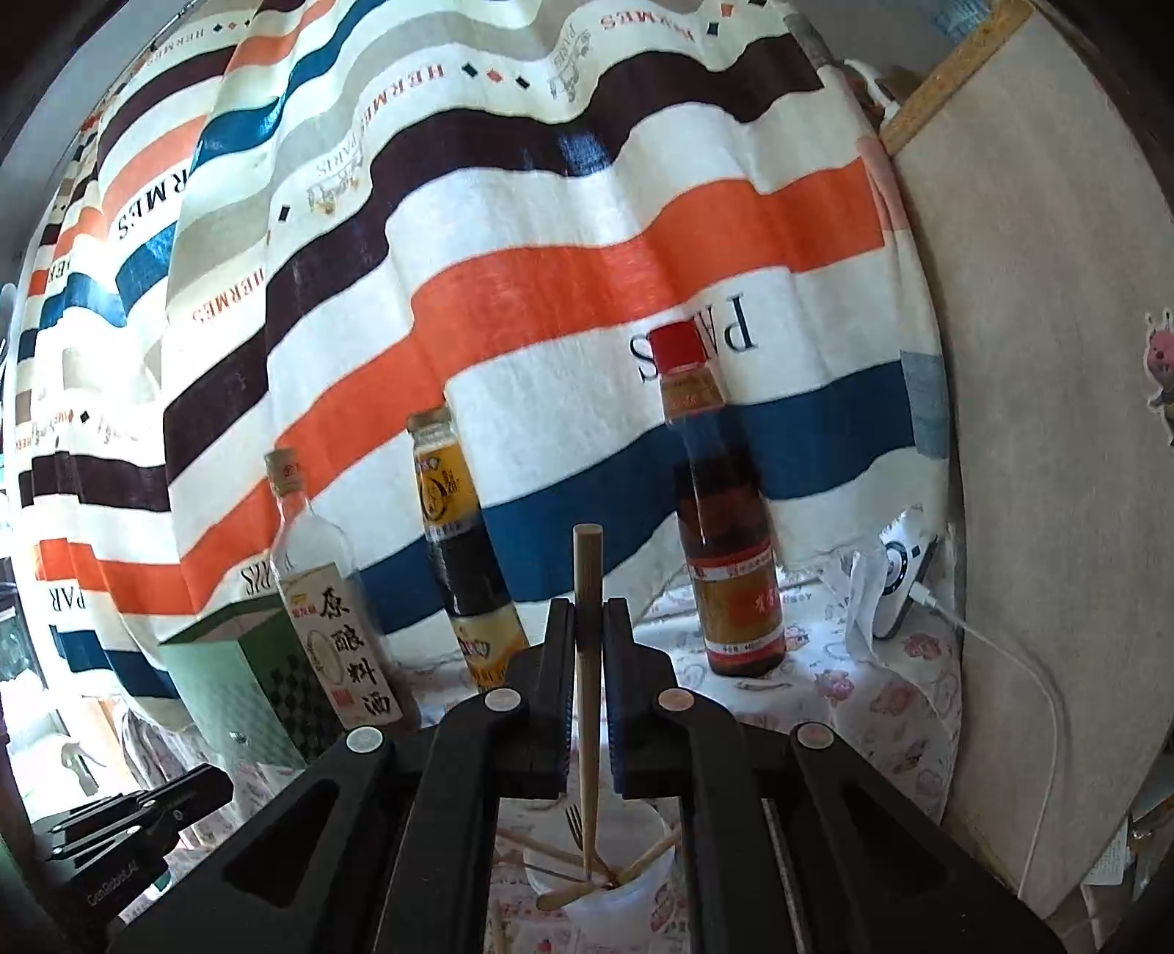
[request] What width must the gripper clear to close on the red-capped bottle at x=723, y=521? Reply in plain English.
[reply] Approximately 57 mm.
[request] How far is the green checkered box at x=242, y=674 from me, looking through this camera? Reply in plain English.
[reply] Roughly 263 mm.
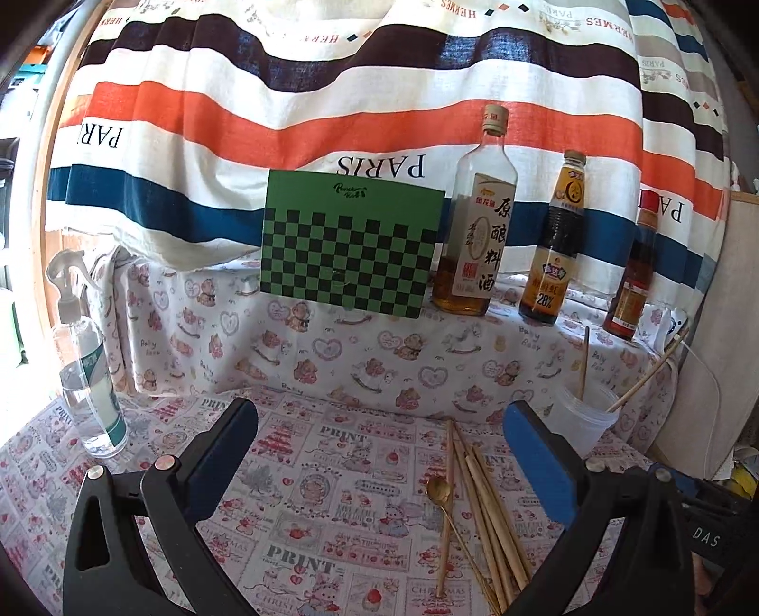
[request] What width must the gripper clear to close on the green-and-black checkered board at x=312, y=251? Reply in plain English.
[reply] Approximately 91 mm.
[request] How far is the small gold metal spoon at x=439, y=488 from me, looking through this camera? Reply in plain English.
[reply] Roughly 241 mm.
